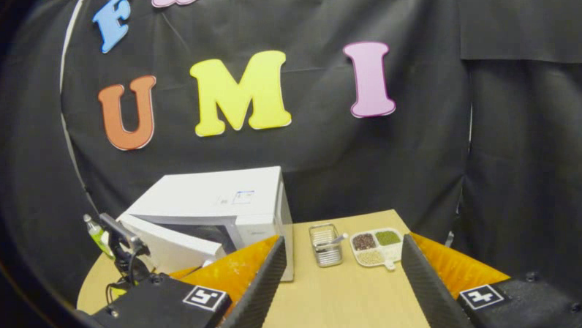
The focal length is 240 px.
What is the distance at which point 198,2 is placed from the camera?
2.146ft

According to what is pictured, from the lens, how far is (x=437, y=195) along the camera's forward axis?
905mm

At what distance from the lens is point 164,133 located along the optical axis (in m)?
0.840

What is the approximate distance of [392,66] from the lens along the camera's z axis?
0.732 metres

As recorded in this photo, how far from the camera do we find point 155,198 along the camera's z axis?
59.3 centimetres

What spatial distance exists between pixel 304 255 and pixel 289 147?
0.440 metres

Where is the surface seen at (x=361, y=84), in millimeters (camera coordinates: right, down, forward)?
(248, -325, 772)

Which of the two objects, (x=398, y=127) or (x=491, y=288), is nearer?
(x=491, y=288)

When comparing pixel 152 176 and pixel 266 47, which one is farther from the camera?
pixel 152 176

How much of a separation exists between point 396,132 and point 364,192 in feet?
1.015

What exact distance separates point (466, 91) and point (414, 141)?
1.121ft

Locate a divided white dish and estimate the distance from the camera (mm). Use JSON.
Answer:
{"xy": [376, 247], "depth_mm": 606}

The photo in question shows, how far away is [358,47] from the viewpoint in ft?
2.380

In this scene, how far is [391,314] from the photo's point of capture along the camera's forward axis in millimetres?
392

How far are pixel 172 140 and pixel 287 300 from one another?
2.469ft

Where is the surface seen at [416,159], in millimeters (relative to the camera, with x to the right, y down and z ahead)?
(507, -13, 855)

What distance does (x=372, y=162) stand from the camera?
87.2 centimetres

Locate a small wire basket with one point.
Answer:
[325, 245]
